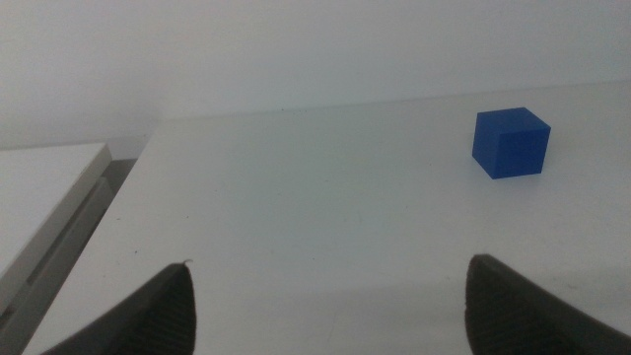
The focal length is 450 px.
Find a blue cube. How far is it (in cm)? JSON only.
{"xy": [511, 131], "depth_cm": 40.6}
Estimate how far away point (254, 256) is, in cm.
36.6
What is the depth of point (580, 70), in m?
0.602
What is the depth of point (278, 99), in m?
0.601
